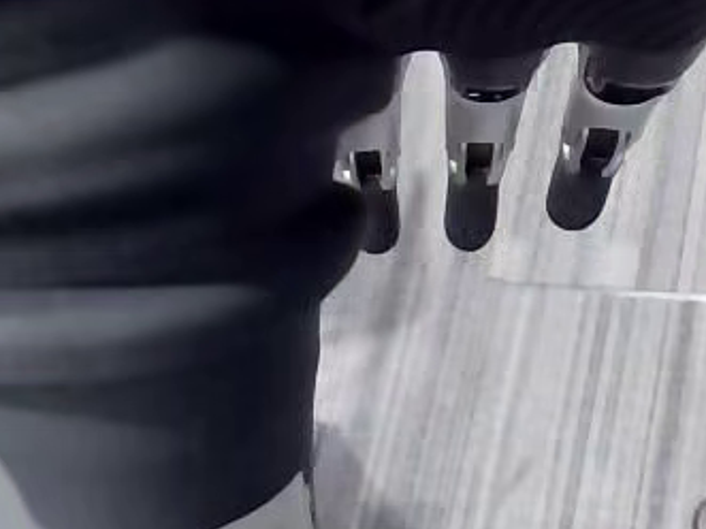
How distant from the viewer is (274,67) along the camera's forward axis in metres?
0.05

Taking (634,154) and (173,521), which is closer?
(173,521)

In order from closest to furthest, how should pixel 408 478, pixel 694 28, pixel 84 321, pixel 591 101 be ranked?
pixel 84 321, pixel 694 28, pixel 591 101, pixel 408 478

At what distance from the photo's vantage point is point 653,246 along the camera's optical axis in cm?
60.2

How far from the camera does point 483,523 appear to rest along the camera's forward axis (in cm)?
56.0

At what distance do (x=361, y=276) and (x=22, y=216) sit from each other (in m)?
0.68

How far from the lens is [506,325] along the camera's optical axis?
629 mm

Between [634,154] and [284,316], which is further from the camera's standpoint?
[634,154]

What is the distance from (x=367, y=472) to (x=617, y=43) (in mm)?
593

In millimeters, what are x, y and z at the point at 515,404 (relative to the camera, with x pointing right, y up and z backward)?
(154, -132, -593)

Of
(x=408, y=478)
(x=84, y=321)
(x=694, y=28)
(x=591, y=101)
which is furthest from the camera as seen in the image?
(x=408, y=478)

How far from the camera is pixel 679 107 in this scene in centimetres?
64.9

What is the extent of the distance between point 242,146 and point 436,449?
59.7 cm

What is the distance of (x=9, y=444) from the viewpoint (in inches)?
2.03

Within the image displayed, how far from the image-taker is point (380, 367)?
67.0cm

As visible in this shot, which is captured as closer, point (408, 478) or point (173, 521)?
point (173, 521)

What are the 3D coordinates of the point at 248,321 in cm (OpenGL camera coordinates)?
(-0.8, -0.4, -5.1)

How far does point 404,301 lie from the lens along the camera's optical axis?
690 millimetres

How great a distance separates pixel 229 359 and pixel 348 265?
0.02m

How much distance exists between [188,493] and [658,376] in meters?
0.58

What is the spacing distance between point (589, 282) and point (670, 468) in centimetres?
18.5

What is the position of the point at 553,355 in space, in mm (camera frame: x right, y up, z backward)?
(190, -86, -598)

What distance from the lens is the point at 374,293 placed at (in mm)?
711
